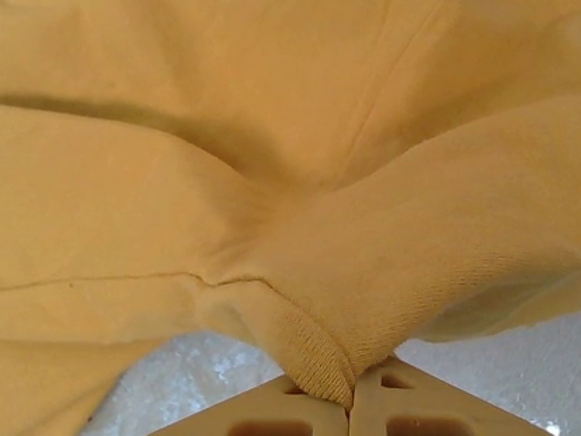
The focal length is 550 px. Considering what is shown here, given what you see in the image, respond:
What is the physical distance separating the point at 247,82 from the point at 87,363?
0.14 metres

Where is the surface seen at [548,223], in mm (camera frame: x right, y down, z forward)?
(59, 1, 122)

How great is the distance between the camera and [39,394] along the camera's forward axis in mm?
246

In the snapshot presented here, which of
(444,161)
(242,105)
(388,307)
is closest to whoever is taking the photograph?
(388,307)

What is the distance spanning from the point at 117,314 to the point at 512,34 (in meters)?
0.18

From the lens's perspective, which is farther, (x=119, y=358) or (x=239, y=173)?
(x=119, y=358)

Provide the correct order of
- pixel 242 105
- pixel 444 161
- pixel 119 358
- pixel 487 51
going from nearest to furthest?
pixel 444 161
pixel 487 51
pixel 242 105
pixel 119 358

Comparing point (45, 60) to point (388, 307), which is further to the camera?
point (45, 60)

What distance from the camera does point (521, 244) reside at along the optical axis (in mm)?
113

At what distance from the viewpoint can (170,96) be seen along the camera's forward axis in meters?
0.22

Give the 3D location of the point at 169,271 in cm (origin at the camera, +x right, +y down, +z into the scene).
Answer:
(-4.2, 1.8, 20.1)

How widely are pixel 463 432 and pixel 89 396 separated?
21.7cm

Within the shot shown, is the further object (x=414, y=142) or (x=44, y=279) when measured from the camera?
(x=44, y=279)

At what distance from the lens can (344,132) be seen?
20.0 cm

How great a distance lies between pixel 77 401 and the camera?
0.827ft

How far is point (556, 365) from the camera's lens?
19.6 centimetres

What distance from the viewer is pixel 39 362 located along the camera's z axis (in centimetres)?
24.7

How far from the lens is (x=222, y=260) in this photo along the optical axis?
7.51 inches

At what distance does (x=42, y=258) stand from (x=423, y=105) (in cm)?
15.6

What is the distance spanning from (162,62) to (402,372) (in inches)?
6.89

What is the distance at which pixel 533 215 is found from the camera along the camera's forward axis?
0.398 feet

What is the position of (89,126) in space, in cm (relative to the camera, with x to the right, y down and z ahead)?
(-7.7, -3.5, 22.0)

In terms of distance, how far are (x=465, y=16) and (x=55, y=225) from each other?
171mm
